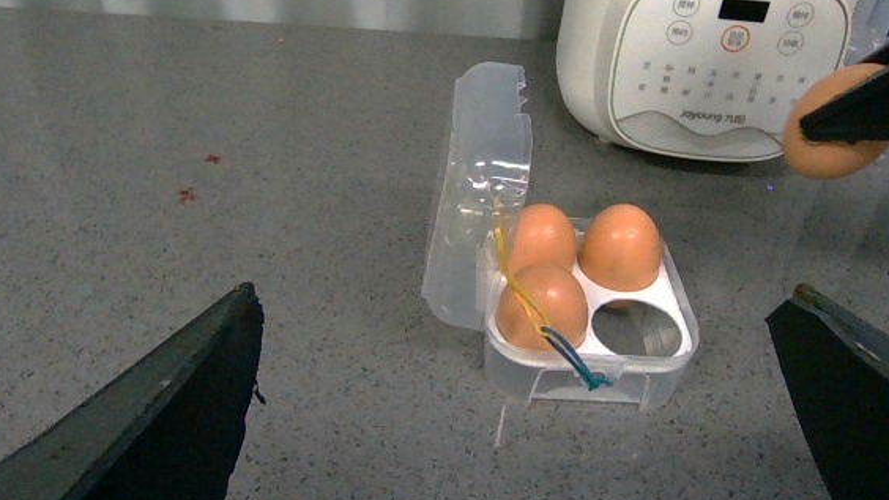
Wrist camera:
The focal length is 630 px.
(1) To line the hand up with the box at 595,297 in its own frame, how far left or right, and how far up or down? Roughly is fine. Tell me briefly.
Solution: Shift 6 cm right and 14 cm down.
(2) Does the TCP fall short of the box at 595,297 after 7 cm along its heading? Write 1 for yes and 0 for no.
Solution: 1
